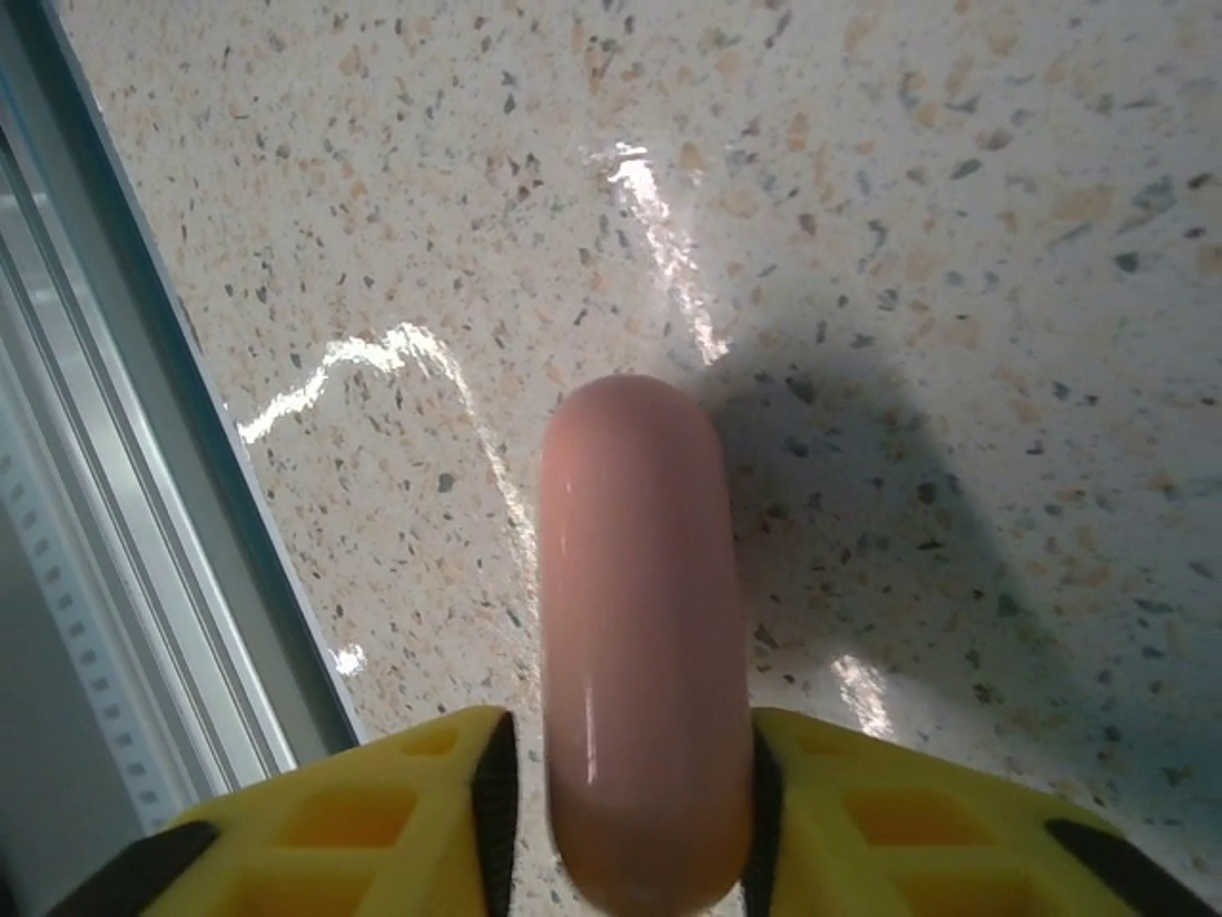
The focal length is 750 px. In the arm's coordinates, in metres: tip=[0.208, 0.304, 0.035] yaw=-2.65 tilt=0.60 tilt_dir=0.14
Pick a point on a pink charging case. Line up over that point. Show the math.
Pink charging case: pixel (640, 633)
Spot straight below the gripper: (721, 649)
Error right in the picture ~ 0.011 m (as if seen from straight overhead; perspective puts the point's pixel left of the landing spot)
Error up in the picture ~ 0.024 m
Picture right, in the arm's axes = (cos(yaw), sin(yaw)) = (cos(-2.65), sin(-2.65)) = (-0.882, -0.472)
Picture up, in the arm's axes = (-sin(yaw), cos(yaw)) = (0.472, -0.882)
Move = error right * picture right + error up * picture up = 0.011 * (-0.882, -0.472) + 0.024 * (0.472, -0.882) = (0.002, -0.026) m
Goal = tip + move = (0.208, 0.304) + (0.002, -0.026) = (0.210, 0.278) m
Length of the move = sqrt(0.002**2 + (-0.026)**2) = 0.026 m
Lined up already (within 0.02 m)? 0.026 >= 0.02, so no
